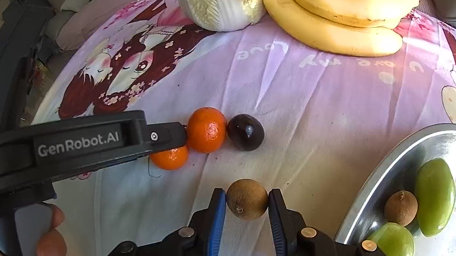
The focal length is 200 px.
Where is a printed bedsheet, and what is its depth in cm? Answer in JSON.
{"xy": [323, 92], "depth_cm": 16.6}
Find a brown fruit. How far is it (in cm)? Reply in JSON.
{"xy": [400, 208], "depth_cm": 9.8}
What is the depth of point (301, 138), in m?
0.15
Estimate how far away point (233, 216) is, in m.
0.14
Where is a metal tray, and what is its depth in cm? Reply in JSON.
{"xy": [388, 158], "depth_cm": 10.4}
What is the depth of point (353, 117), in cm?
14.9
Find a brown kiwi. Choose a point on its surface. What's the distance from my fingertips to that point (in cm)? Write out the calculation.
Where the fingertips would meet: pixel (246, 196), depth ≈ 12.9 cm
Brown kiwi: pixel (247, 198), depth ≈ 11.4 cm
Forward = object depth − fingertip depth = 11.4 − 12.9 = -1.5 cm
Right of the fingertips ≈ 0.1 cm
Down from the fingertips ≈ -0.3 cm
Total distance = √(forward² + right² + down²) = √((-1.5)² + 0.1² + (-0.3)²) = 1.5 cm
